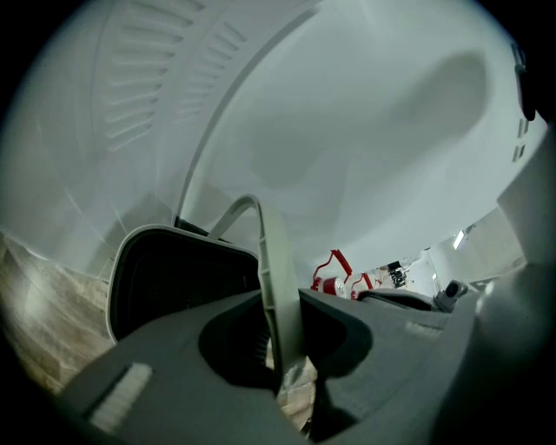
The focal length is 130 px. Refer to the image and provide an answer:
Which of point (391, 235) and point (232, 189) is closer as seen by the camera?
point (232, 189)

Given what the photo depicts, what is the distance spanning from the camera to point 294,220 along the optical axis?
1.316 feet

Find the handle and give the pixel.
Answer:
(276, 291)

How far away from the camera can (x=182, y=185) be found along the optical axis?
0.951ft

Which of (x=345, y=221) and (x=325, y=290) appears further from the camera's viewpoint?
(x=345, y=221)

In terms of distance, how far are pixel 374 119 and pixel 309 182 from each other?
0.611 feet

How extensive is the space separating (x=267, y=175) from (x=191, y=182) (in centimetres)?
21.9

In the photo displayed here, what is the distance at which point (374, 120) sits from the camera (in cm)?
17.1

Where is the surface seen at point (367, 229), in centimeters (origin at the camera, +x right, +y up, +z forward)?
(30.1, -2.3, 40.5)

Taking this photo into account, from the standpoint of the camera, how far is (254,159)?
0.262m

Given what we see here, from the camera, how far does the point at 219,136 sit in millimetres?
224

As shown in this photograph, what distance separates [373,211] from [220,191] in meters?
0.447

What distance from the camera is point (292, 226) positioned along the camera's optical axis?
424mm

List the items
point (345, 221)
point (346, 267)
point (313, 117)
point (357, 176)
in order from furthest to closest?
point (345, 221)
point (346, 267)
point (357, 176)
point (313, 117)

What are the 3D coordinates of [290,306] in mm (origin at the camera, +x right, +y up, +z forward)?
(8, -59, 85)

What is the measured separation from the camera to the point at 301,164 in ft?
0.864

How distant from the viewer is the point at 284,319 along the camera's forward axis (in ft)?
0.260

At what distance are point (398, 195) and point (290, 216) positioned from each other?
31.8cm
